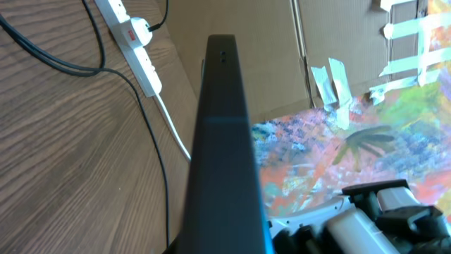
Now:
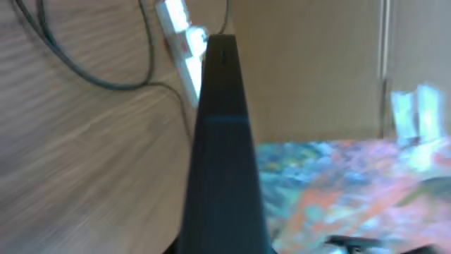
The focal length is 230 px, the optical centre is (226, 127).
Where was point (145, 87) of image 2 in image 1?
[101, 73]
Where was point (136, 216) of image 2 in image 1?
[118, 199]
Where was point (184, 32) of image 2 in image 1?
[129, 21]
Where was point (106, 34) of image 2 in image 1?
[53, 19]
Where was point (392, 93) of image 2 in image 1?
[312, 67]
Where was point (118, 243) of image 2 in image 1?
[106, 224]
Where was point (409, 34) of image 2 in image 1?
[313, 18]
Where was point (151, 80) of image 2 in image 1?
[104, 68]
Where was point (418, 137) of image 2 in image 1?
[337, 101]
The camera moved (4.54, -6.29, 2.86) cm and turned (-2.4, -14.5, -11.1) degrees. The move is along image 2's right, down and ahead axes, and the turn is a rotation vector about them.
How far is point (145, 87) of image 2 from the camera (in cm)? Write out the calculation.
Same point in image 1: (101, 73)
Lens distortion: small
Without the rotation = (101, 73) rotated by (2.4, 14.5, 11.1) degrees = (179, 52)
Parallax in y = 52 - 87 = -35 px
Pixels from centre = 52 - 127 = -75 px
Depth = (focal length × move down - pixels from centre × move ahead) / parallax = (230 × (-6.29) - (-75) × 2.86) / (-35) = (-1446.7 - (-214.5)) / (-35) = -1232.2 / (-35) = 35.2 cm
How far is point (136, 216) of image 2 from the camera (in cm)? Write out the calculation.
Same point in image 1: (118, 199)
Lens distortion: small
Without the rotation = (118, 199) rotated by (2.4, 14.5, 11.1) degrees = (174, 168)
Parallax in y = 168 - 216 = -48 px
Pixels from centre = 168 - 127 = 41 px
Depth = (focal length × move down - pixels from centre × move ahead) / parallax = (230 × (-6.29) - 41 × 2.86) / (-48) = (-1446.7 - 117.26) / (-48) = -1563.96 / (-48) = 32.6 cm
